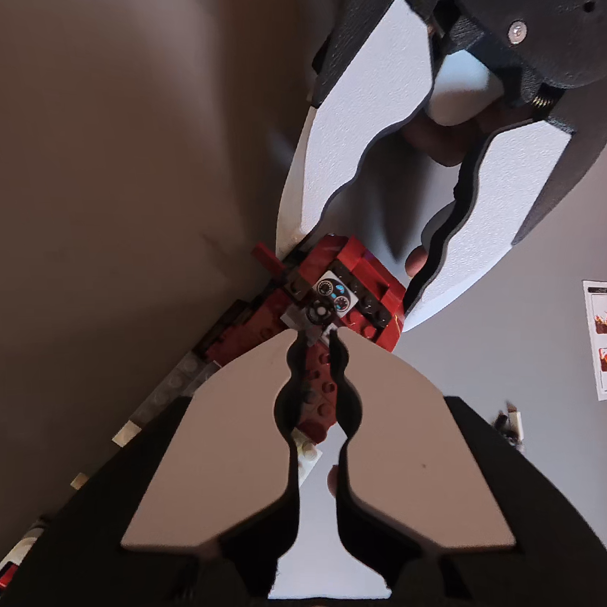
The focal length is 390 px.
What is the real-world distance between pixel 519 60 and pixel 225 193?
119 millimetres

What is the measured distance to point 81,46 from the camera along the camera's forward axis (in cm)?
17.4

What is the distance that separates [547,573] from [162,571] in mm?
59

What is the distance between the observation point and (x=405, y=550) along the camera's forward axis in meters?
0.059

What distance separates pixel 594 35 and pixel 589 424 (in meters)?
0.221

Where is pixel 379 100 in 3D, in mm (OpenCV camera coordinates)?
(27, -67, 146)

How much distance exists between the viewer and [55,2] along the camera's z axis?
6.83 inches

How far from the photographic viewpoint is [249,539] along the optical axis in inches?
2.43

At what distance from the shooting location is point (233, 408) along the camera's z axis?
0.090 metres

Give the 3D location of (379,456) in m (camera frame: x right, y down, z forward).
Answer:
(0.016, 0.032, 0.075)

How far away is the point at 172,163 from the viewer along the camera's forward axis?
6.93 inches

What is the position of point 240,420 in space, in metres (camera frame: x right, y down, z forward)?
(-0.014, 0.027, 0.085)

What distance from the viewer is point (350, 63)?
0.143 metres

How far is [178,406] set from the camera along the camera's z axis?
9.1cm

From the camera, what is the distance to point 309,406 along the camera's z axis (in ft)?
0.478
